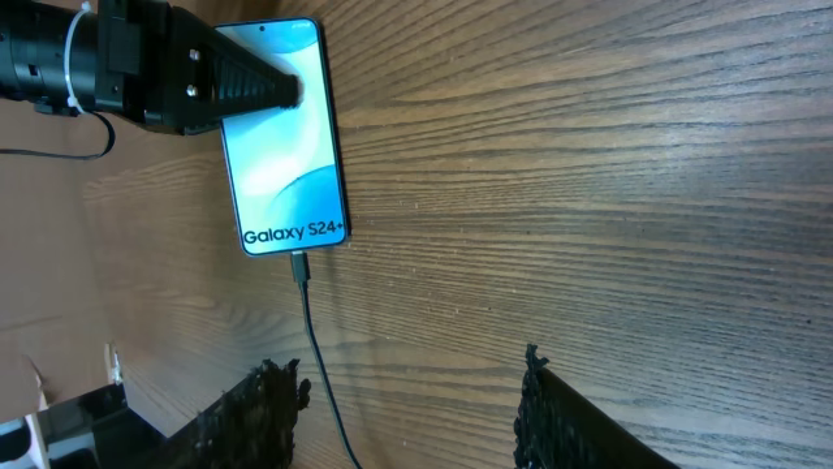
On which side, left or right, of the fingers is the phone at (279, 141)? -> Left, that's it.
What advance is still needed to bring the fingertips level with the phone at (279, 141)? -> Something like 22.1 centimetres.
